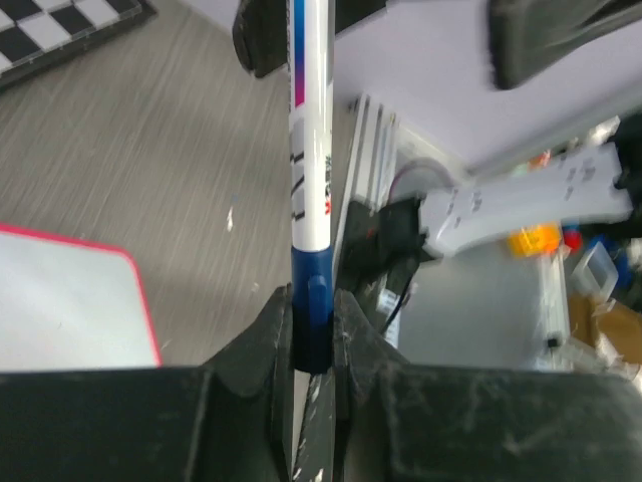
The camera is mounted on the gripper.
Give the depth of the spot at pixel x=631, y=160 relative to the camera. 37.7 centimeters.
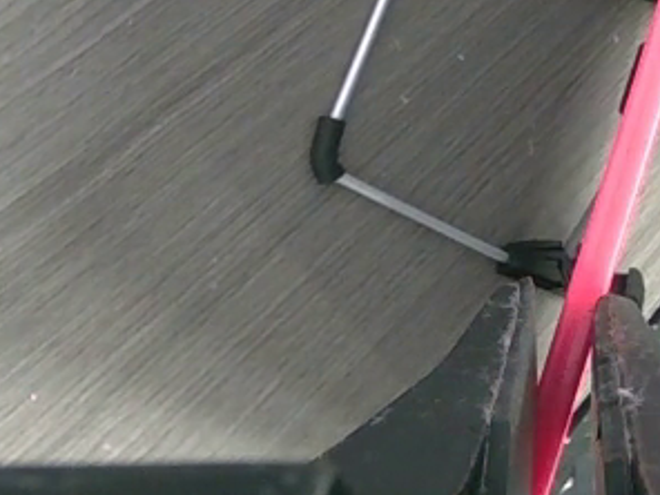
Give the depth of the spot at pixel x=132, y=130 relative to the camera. 35.8 centimeters.
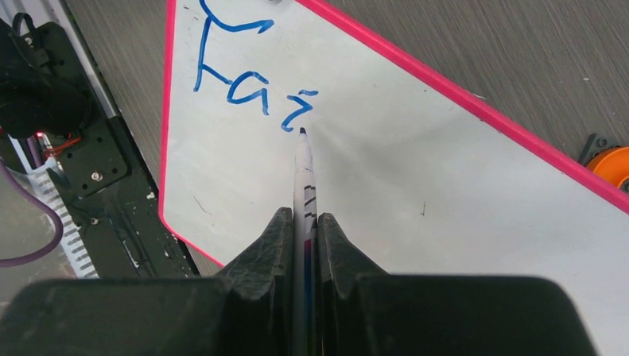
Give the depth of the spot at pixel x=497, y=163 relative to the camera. 16.1 centimeters.
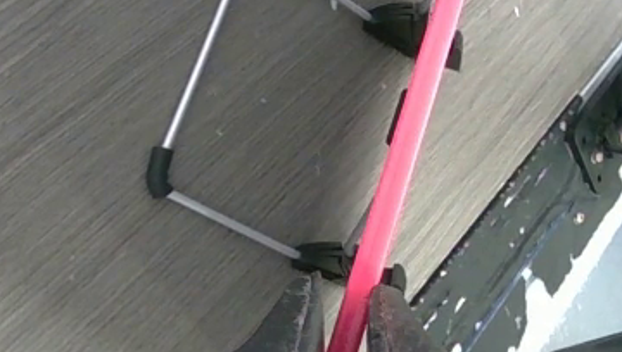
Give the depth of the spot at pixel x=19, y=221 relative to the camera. 34.4 centimeters.
